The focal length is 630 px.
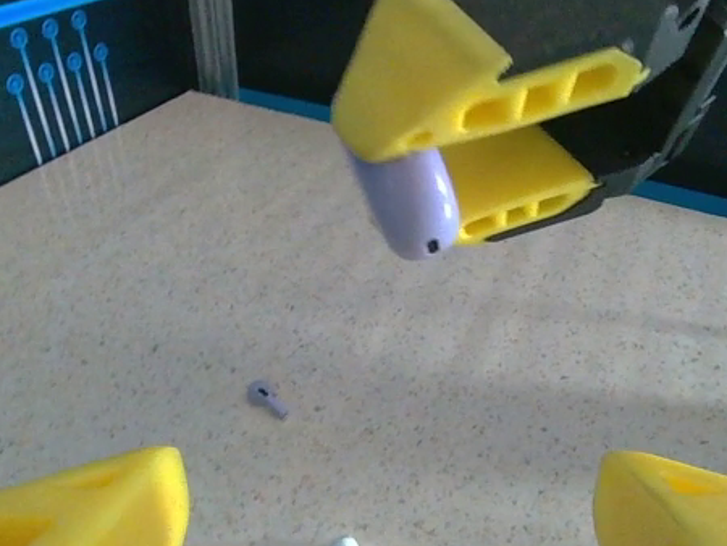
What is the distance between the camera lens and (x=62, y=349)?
0.446m

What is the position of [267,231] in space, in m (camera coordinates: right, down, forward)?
(-0.086, -0.037, 0.570)

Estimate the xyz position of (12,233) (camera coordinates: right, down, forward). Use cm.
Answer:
(-30.9, -3.5, 55.7)

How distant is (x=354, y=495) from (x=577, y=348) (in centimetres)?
20.2

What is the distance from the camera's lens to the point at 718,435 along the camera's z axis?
39.7 centimetres

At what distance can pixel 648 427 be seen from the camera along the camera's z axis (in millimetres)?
401

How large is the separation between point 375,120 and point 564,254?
0.452m

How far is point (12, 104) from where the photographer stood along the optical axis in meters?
0.612

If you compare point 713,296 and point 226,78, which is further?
point 226,78

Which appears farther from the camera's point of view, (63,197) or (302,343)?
(63,197)

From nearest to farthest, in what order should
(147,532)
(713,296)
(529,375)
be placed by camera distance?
1. (147,532)
2. (529,375)
3. (713,296)

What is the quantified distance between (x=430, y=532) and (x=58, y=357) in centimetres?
27.7

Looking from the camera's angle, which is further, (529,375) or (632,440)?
(529,375)

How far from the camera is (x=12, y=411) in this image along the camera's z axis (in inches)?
15.85

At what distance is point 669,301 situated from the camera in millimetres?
502

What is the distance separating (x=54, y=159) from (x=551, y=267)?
52.1cm

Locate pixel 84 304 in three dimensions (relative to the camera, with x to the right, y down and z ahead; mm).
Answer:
(-212, 24, 485)

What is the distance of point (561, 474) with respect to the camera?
37.3 cm

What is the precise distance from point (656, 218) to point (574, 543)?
1.226 ft

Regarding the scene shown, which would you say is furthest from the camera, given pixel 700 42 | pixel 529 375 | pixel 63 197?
pixel 63 197

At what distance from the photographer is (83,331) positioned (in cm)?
46.1

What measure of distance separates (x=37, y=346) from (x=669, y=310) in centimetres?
47.5

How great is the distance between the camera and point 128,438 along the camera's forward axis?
38.8 cm
